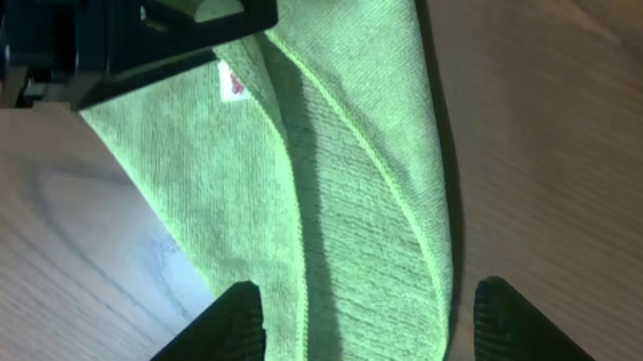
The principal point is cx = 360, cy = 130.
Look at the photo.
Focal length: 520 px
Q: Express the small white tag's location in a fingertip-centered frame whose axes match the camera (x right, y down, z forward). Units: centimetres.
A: -6.9, -5.8, 18.6
